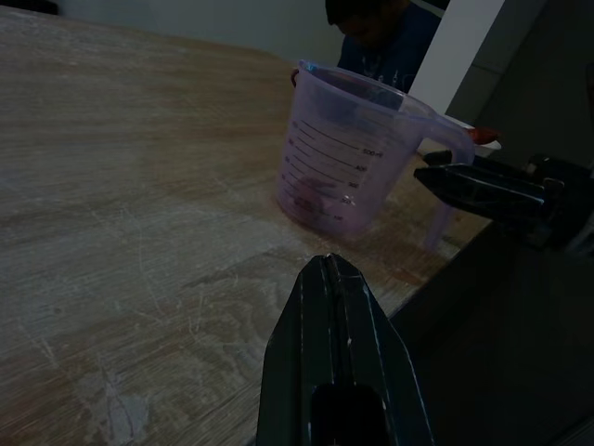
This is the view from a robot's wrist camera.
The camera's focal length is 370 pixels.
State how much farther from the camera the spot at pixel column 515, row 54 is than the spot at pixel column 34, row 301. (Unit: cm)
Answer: The spot at pixel column 515, row 54 is farther by 55.7 cm.
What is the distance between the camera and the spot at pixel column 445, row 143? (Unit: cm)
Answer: 24.9 cm from the camera.
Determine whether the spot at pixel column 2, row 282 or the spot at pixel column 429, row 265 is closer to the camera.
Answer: The spot at pixel column 2, row 282, by the look of it.
